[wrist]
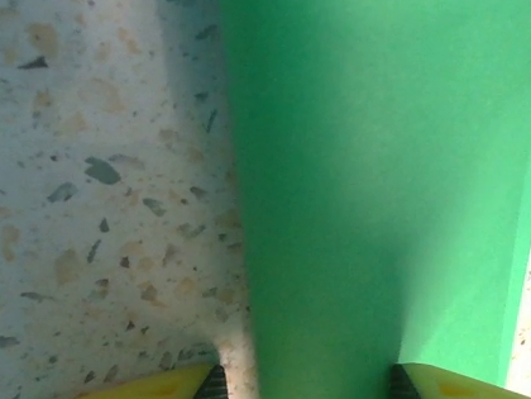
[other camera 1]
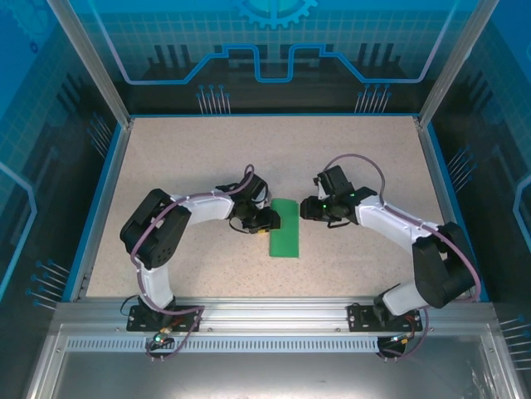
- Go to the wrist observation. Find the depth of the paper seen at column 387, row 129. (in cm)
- 7.4 cm
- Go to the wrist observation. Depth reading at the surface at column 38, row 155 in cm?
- 6.6 cm
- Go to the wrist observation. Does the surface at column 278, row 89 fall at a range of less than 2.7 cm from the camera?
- no
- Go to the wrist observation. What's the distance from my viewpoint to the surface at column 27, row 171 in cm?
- 6.6 cm
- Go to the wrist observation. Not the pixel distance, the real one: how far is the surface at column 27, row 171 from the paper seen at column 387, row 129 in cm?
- 5.1 cm
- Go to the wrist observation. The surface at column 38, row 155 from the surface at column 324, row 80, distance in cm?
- 3.9 cm
